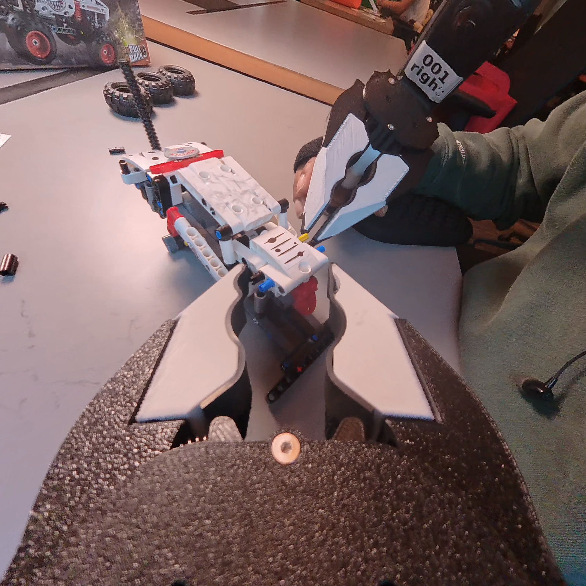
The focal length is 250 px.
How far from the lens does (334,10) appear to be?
1.951m

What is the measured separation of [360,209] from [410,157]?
7.0cm

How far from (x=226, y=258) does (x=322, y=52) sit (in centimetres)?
81.3

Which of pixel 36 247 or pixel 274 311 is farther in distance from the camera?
pixel 36 247

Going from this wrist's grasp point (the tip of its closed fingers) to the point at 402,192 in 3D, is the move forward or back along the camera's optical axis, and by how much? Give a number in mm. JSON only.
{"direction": "forward", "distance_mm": 40}

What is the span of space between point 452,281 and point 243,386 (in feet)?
0.946

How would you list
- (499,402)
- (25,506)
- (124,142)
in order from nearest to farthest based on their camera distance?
(25,506) → (499,402) → (124,142)

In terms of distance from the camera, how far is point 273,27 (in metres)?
0.718

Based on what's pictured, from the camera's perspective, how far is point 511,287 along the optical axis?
0.213m

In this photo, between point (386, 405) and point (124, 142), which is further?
point (124, 142)

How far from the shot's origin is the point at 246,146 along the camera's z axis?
0.355 m

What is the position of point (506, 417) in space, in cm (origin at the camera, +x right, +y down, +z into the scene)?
(14.9, 8.7, 17.1)

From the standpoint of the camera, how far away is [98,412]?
2.45 inches

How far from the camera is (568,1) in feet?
2.666

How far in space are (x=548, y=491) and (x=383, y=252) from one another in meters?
0.220

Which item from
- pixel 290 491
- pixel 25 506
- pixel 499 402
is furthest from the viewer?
pixel 499 402

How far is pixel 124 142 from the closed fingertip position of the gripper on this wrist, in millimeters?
303

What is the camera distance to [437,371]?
7.4cm

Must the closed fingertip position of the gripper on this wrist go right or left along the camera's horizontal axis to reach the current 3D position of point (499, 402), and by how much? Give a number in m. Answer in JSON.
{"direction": "right", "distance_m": 0.150}

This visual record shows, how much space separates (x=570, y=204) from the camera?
21.4 centimetres

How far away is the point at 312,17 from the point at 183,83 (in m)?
1.036

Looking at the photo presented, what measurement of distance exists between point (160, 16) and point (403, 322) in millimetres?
798

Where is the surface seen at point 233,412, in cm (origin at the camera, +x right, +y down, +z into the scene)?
(-1.7, 3.5, 7.2)

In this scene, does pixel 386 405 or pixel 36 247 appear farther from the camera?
pixel 36 247

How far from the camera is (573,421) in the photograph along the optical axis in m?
0.144

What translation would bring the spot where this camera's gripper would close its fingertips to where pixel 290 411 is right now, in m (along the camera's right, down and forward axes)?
(-0.002, 0.094, 0.013)

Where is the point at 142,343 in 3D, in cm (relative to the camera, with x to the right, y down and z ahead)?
(-10.4, 3.5, 17.1)
